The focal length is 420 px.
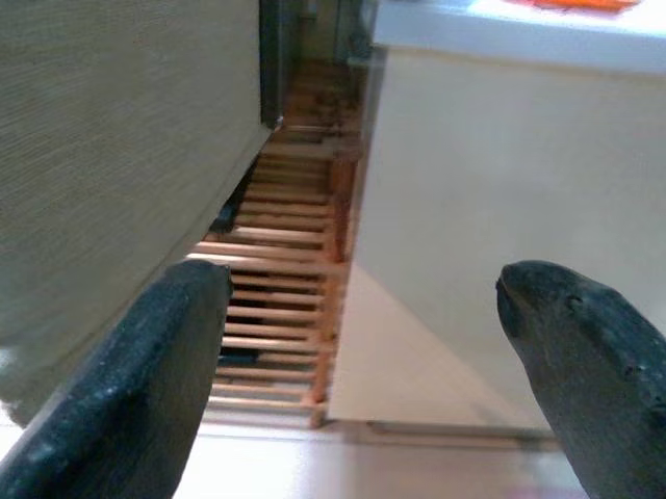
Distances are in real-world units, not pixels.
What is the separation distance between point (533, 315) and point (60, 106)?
6.99 inches

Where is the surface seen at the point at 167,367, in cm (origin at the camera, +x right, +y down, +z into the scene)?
(-2.6, 1.9, 6.5)

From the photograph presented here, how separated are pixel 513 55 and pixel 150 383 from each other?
431 mm

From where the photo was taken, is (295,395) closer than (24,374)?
No

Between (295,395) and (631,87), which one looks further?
(295,395)

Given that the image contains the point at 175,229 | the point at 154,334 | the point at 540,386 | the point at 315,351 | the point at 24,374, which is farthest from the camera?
the point at 315,351

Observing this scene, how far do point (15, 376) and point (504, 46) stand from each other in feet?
1.41

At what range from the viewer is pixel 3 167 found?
14.2 cm

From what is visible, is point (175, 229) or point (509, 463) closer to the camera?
point (175, 229)

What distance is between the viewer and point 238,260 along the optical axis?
1.952ft

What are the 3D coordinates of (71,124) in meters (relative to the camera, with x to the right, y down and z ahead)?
(-0.105, -0.049, 0.168)

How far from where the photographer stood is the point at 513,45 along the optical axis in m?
0.39

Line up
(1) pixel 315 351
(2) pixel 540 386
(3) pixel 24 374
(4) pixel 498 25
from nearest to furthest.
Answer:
(2) pixel 540 386
(3) pixel 24 374
(4) pixel 498 25
(1) pixel 315 351

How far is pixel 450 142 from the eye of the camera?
0.45 meters

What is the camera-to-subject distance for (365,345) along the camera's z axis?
66.5 centimetres

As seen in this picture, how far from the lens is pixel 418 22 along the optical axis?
376mm

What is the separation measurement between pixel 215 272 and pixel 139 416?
0.04 metres

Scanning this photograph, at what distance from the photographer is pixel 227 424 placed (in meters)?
0.85

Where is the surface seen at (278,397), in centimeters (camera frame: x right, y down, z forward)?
(-11.6, 31.2, 86.6)

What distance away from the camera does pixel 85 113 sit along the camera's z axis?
0.17m

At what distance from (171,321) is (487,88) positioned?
0.42 meters

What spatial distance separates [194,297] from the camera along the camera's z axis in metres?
0.08
